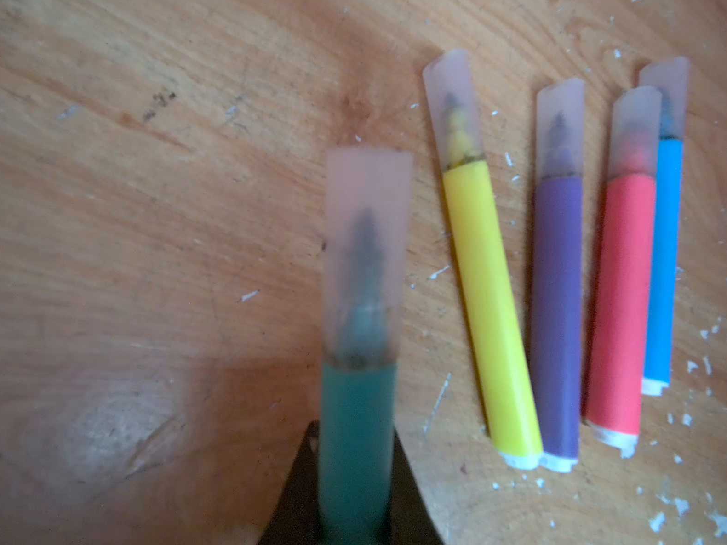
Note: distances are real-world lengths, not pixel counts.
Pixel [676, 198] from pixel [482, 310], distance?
10.1 cm.
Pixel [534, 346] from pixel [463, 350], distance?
2.7 cm.
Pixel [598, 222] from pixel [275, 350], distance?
14.2 cm.
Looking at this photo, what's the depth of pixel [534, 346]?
12.1 cm.
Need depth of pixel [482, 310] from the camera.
10.9 cm.
